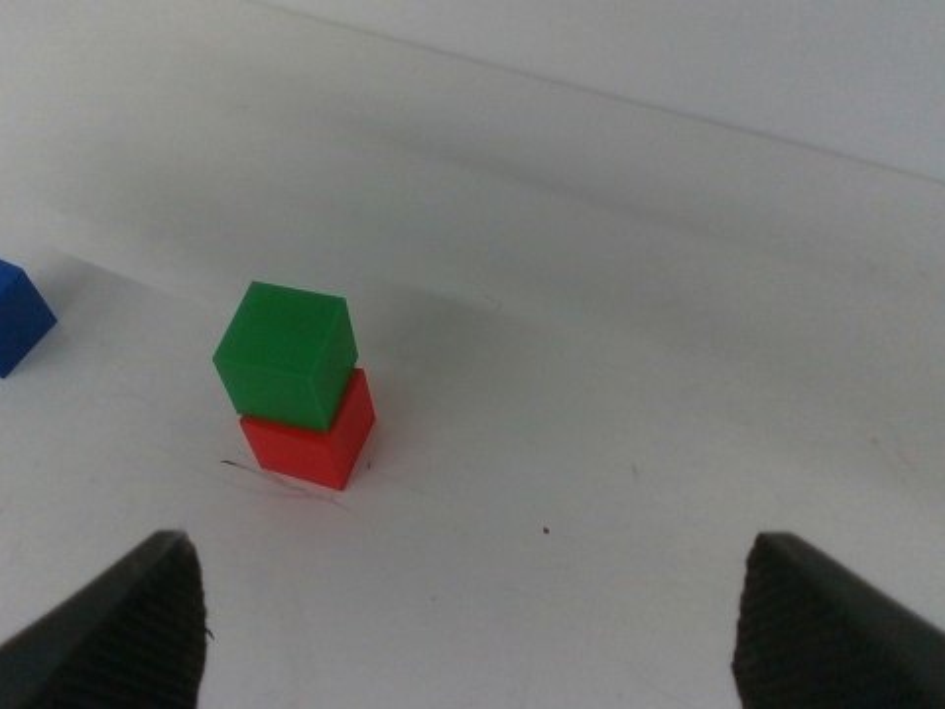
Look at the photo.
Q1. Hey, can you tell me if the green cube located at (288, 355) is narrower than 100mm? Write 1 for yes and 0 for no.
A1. 1

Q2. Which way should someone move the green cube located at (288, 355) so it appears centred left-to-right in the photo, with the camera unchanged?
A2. right

